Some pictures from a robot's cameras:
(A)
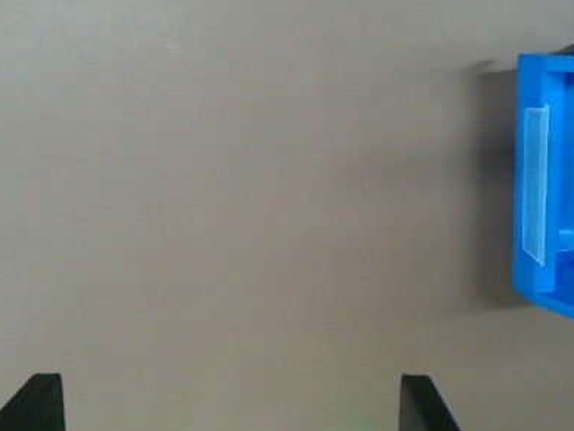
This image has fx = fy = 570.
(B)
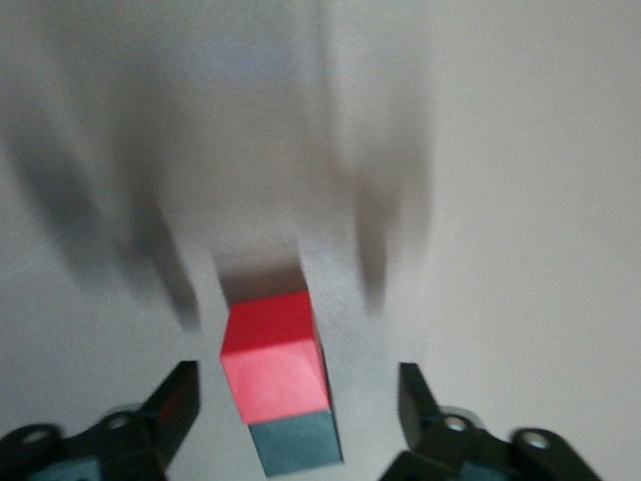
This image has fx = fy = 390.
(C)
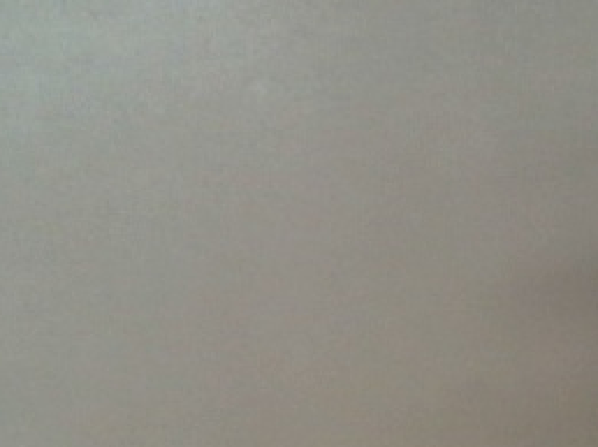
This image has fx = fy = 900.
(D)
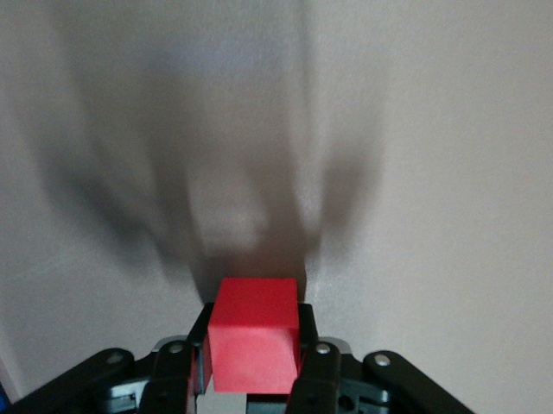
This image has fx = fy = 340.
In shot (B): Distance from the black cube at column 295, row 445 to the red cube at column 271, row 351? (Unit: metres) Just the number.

0.043

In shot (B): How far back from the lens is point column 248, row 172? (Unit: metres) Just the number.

0.147

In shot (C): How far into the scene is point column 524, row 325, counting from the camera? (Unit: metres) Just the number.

0.583

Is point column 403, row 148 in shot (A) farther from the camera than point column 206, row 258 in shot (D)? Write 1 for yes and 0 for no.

1

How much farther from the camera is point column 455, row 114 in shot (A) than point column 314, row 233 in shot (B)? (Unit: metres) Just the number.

0.415

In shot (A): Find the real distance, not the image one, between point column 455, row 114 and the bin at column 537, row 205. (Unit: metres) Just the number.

0.118

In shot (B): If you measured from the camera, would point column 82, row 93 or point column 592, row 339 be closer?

point column 82, row 93

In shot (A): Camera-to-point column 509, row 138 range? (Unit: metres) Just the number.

0.581

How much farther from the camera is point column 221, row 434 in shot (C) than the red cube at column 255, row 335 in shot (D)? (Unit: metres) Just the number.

0.505

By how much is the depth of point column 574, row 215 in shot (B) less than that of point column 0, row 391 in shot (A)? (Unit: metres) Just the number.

0.515

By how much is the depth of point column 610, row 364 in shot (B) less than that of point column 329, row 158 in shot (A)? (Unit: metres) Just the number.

0.389

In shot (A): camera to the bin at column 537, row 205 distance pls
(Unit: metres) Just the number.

0.547

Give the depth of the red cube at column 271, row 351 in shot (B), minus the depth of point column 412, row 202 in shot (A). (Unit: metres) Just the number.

-0.473

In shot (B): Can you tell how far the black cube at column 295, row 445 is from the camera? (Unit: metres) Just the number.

0.147

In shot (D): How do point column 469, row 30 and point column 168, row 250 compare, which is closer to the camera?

point column 469, row 30

